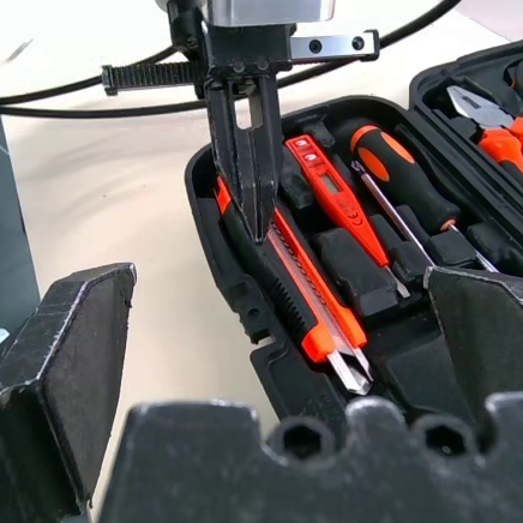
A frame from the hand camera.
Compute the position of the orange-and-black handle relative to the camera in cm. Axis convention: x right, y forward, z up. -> (7.4, 26.7, 6.1)
